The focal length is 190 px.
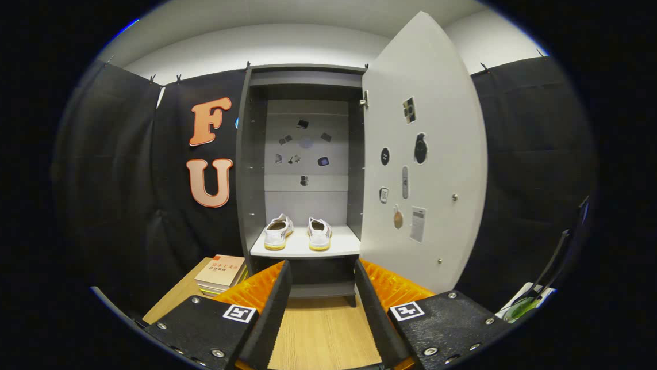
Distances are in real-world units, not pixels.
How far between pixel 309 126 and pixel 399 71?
0.551 metres

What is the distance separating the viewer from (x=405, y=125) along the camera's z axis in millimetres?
301

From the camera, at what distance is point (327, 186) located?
808 mm

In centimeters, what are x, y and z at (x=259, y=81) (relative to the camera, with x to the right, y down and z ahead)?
(-20.8, -36.6, 46.8)

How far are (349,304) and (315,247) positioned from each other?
13.33 inches

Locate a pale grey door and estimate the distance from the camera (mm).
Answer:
(435, 102), 211 mm

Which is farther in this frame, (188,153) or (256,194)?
(188,153)

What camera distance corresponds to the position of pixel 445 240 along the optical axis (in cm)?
20.0

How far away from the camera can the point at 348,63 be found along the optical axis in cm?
101.2

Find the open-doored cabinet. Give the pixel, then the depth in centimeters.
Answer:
(246, 171), 50.3 centimeters

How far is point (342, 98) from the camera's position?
0.725m

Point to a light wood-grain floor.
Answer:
(320, 332)

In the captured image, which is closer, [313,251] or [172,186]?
[313,251]

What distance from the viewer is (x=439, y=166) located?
0.223 metres

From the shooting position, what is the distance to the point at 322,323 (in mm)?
471

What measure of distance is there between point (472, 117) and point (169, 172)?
1287 millimetres

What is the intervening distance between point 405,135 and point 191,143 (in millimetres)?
1070

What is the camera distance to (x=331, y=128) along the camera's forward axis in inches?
31.55

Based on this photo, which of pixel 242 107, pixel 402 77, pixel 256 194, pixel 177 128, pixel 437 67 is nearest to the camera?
pixel 437 67

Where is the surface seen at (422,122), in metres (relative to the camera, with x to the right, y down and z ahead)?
(0.147, -0.110, 0.251)
